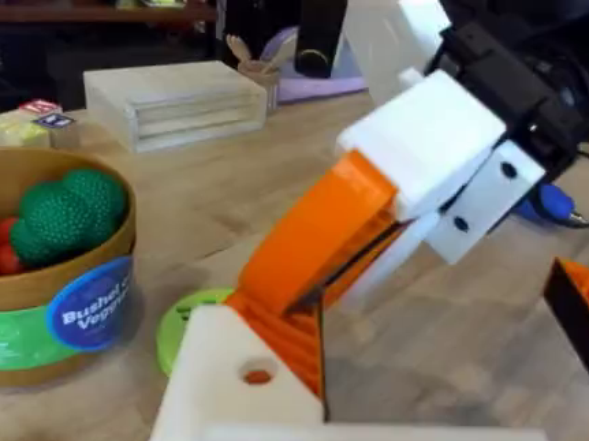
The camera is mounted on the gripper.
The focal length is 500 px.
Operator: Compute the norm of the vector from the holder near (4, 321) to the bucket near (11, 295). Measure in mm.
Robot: 20 mm
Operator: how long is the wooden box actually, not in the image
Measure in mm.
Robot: 209 mm
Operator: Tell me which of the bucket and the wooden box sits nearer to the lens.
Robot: The bucket
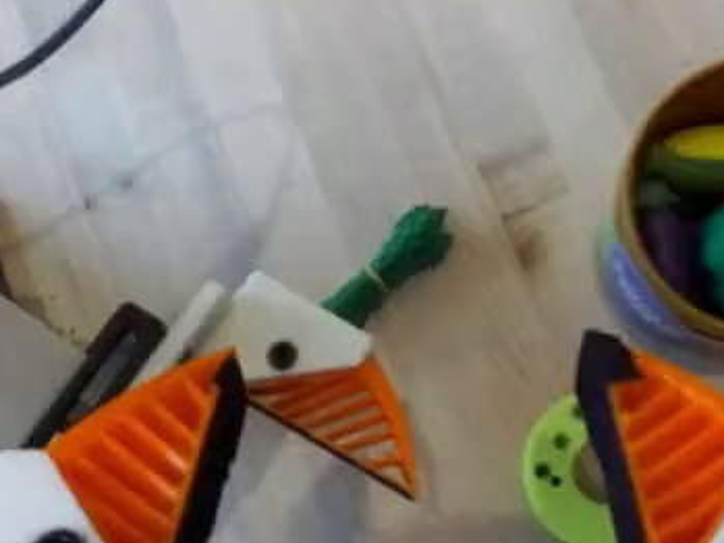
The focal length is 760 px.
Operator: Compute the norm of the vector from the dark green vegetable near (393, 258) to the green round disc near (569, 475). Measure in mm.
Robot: 153 mm
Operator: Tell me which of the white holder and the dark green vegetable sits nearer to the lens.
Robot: The white holder
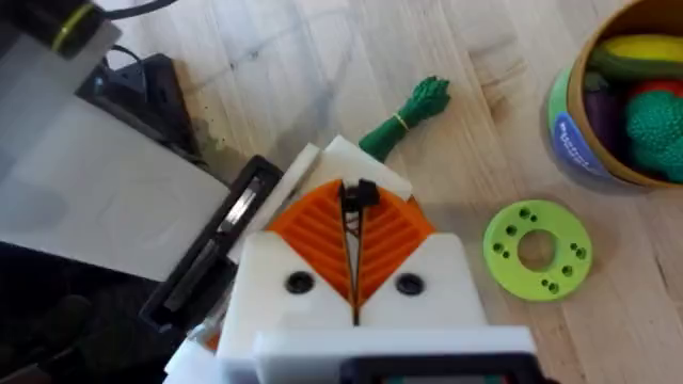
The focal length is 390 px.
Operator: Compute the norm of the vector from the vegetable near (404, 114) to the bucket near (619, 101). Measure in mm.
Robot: 167 mm
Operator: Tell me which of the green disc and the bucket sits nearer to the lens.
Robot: The bucket
